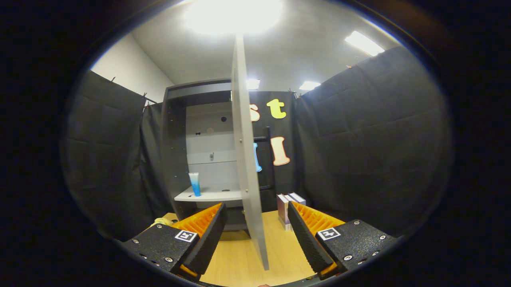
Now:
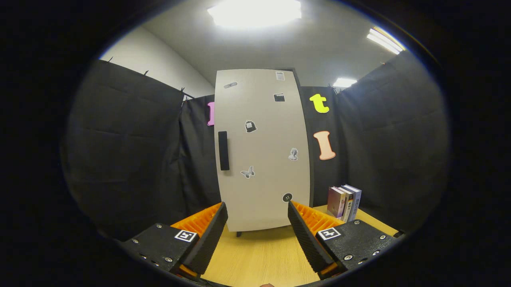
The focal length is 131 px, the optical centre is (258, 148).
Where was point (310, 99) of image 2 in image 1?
[267, 104]
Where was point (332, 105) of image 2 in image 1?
[290, 111]
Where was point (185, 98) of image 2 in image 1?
[147, 103]
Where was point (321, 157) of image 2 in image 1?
[274, 162]
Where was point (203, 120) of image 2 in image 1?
[162, 126]
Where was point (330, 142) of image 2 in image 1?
[284, 147]
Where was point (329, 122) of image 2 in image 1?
[285, 128]
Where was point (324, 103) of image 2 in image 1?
[281, 108]
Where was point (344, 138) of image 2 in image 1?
[300, 144]
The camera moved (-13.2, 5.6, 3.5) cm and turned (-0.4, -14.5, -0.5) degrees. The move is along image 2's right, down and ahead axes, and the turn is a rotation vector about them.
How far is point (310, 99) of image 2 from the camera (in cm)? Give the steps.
In image 1: (267, 104)
Lens distortion: too large to triangulate
Depth ~ 124.9 cm
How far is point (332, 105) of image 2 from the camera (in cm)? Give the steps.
In image 1: (290, 111)
Lens distortion: too large to triangulate
Depth ~ 119.6 cm
